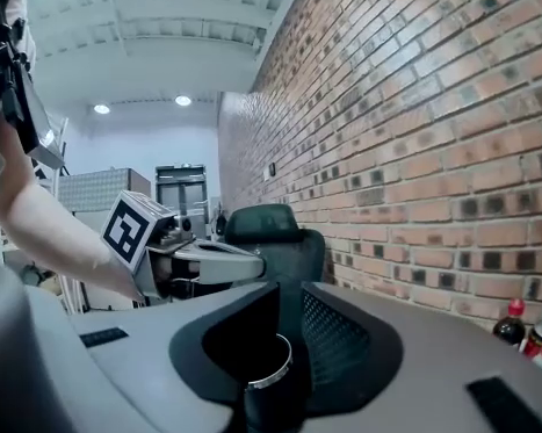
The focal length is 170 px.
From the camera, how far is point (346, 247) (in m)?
0.668

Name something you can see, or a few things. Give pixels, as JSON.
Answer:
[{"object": "black bin", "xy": [272, 396]}]

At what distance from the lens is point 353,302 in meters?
0.077

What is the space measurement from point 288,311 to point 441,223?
66.0 cm

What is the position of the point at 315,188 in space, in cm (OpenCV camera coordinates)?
(20.8, -13.0, 80.5)

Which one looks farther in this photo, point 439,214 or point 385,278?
point 385,278

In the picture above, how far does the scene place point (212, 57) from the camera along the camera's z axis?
1403mm

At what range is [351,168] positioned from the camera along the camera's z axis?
56.9 cm

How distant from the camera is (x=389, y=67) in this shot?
0.317 m

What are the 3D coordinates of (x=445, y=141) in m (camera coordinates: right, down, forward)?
(0.400, -0.163, 0.267)

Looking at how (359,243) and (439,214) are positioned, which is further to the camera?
(359,243)

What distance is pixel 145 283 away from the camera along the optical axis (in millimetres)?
171

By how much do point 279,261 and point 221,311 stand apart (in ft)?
2.370

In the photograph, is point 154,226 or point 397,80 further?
point 397,80

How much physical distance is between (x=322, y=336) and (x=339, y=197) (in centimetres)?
63.7

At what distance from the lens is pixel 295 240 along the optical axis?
76.0cm

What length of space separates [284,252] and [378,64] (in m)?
0.784

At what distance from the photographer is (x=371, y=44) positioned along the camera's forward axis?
335 mm
